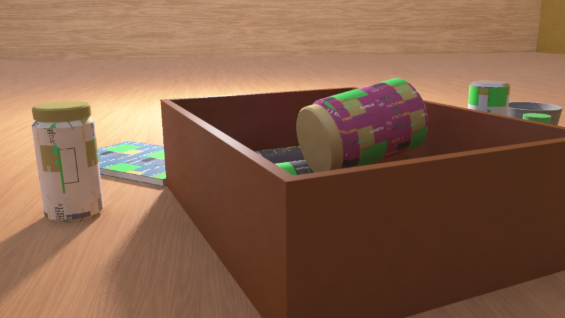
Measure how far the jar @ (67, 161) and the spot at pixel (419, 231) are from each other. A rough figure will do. roughly 0.38 meters
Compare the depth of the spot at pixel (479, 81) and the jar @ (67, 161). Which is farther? the spot at pixel (479, 81)
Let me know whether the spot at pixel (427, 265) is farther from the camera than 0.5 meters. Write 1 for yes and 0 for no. 0
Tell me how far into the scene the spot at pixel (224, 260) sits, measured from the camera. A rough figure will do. roughly 0.45 meters
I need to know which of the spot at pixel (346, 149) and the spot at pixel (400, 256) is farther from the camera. the spot at pixel (346, 149)
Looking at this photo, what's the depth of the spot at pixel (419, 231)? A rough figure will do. roughly 0.35 meters
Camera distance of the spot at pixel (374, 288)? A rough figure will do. roughly 0.35 meters
